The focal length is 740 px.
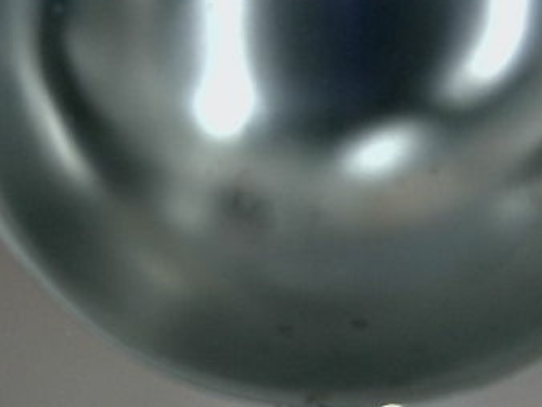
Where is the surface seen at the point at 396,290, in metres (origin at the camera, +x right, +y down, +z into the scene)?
(0.027, 0.019, 0.159)

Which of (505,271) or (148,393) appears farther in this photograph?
(148,393)

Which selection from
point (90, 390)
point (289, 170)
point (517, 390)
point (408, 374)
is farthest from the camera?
point (517, 390)

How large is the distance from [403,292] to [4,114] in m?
0.114

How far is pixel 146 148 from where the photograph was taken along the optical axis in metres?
0.178

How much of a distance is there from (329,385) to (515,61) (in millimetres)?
109

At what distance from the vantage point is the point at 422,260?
0.165 meters

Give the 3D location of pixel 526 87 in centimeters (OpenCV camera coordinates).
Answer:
(6.6, -3.0, 19.3)

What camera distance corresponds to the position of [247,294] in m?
0.156

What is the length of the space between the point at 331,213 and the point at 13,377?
25.9 centimetres

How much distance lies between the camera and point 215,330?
0.504 feet

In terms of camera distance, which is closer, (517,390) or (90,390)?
(90,390)

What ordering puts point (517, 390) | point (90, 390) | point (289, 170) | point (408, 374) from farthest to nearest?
point (517, 390)
point (90, 390)
point (289, 170)
point (408, 374)

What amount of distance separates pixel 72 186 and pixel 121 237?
20 mm

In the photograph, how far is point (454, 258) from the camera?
0.556 ft

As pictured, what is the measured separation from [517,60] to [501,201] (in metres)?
0.040

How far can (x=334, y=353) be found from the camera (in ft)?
0.457

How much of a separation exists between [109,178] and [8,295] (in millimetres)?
180

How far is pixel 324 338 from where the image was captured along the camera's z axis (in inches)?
5.65

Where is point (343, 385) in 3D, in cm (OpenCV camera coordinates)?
(1.2, 3.1, 12.6)

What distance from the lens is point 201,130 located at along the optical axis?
7.02 inches

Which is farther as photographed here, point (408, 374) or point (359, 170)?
point (359, 170)

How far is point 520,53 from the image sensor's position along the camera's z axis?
193 millimetres
